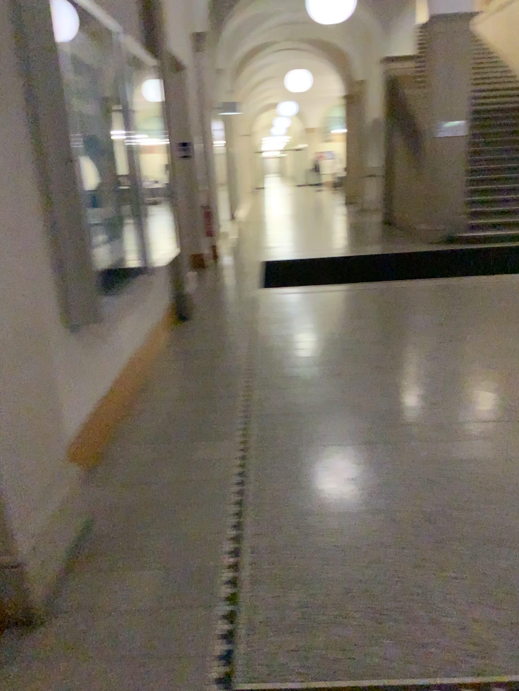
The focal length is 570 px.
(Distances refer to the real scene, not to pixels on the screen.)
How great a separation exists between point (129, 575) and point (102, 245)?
2.05m

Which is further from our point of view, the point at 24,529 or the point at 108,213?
the point at 108,213

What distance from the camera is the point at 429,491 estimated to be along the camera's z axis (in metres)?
2.48

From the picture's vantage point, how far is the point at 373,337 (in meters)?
4.62

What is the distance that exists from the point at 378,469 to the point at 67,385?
1596 mm

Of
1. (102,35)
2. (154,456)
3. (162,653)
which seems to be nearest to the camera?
(162,653)

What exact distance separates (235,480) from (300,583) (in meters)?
0.74

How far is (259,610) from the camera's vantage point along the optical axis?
1874mm

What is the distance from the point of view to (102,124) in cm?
345

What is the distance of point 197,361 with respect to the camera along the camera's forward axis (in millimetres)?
4281

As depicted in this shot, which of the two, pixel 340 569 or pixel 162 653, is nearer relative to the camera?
pixel 162 653

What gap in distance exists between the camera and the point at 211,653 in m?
1.72

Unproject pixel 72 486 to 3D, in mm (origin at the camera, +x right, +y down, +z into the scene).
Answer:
(-850, 680, 2635)

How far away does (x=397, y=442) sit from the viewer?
2.92m

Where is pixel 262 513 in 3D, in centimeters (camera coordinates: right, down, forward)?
(2, 73, 239)

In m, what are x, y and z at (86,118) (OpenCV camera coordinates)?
(-0.95, -1.21, 3.18)

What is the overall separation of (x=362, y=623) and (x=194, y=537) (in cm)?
74

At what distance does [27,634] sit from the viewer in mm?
1824

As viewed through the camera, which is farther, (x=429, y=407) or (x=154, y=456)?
(x=429, y=407)

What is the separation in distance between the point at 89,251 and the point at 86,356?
625mm

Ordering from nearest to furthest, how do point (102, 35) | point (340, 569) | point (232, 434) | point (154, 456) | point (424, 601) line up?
point (424, 601), point (340, 569), point (154, 456), point (232, 434), point (102, 35)

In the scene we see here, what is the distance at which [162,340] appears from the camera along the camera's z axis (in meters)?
4.86

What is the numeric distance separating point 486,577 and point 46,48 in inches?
111
